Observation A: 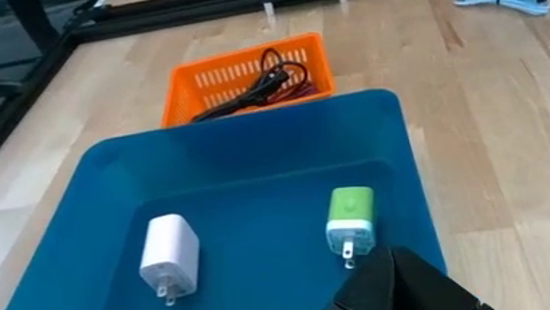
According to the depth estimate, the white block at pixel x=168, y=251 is 30.0 centimetres from the camera.
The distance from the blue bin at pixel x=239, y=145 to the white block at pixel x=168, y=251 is 11.1 centimetres.
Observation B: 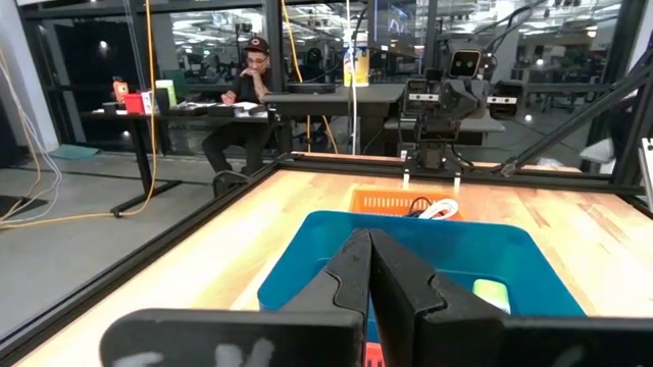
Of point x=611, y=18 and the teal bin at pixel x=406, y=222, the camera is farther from point x=611, y=18.
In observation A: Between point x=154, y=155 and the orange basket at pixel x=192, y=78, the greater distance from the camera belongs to the orange basket at pixel x=192, y=78.
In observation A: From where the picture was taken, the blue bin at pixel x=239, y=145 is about 37.2 centimetres away.
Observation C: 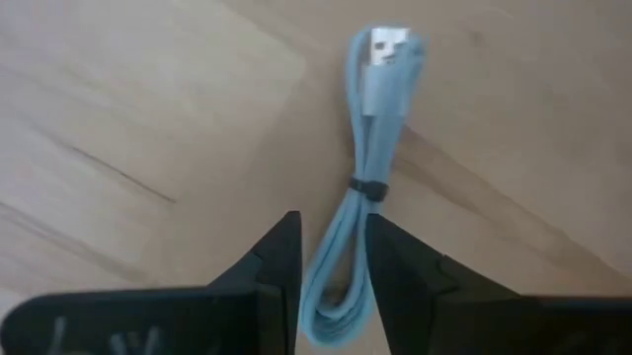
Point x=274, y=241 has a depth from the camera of 7.8 centimetres.
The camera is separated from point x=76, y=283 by 11.4 centimetres.
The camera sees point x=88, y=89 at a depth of 10.9 centimetres.
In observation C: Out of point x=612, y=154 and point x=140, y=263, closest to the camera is point x=140, y=263.
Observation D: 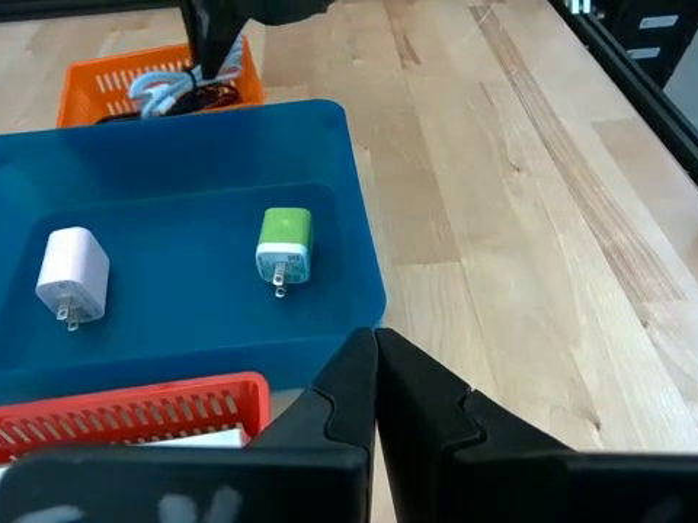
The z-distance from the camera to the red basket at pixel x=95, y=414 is 20.2 centimetres.
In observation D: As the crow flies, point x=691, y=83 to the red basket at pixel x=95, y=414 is 241.7 centimetres.
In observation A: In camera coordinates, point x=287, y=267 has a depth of 31.5 centimetres.
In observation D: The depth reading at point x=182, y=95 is 36.8 centimetres.
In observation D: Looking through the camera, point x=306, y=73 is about 47.4 centimetres away.
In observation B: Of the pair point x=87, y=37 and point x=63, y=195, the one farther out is point x=87, y=37.
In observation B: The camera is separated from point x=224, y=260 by 44.2 centimetres.
